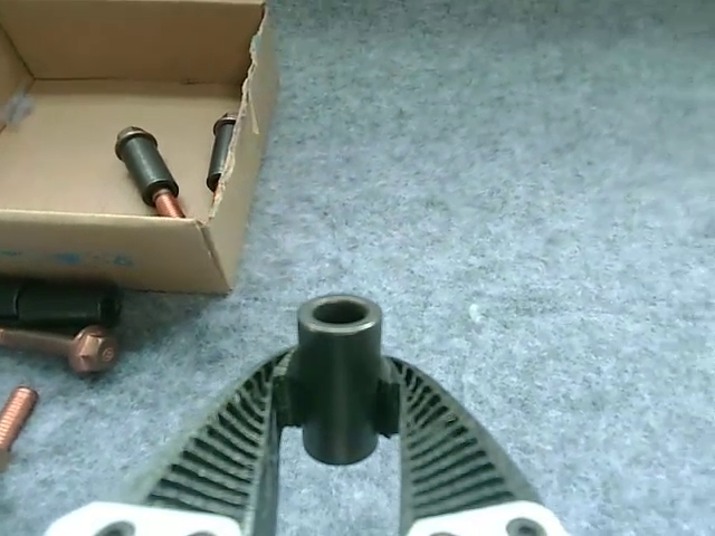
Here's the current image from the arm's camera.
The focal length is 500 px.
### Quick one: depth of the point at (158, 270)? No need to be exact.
It's about 8 in away.

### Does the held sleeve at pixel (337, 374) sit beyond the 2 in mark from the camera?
Yes

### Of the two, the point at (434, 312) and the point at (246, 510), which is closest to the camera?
Closer: the point at (246, 510)

